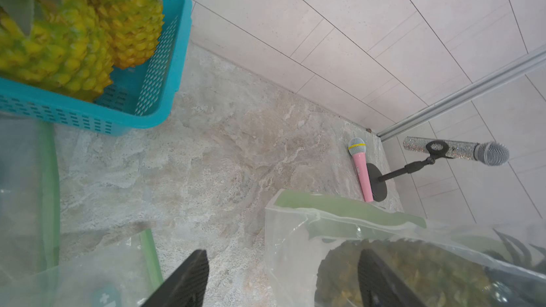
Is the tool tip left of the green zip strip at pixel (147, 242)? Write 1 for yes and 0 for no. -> 0
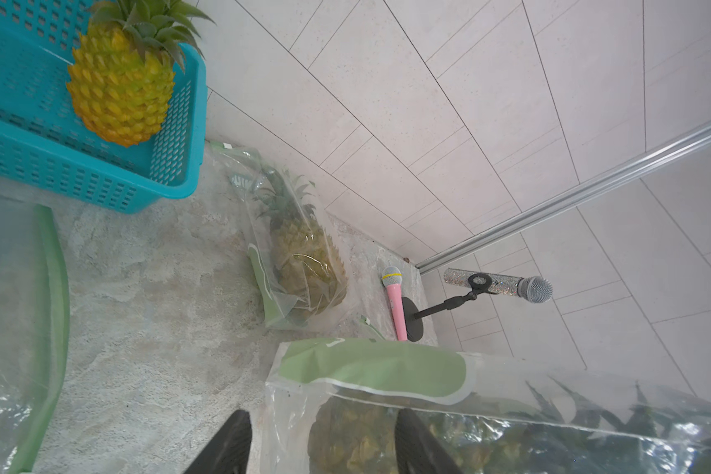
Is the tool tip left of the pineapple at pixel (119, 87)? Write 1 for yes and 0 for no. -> 0
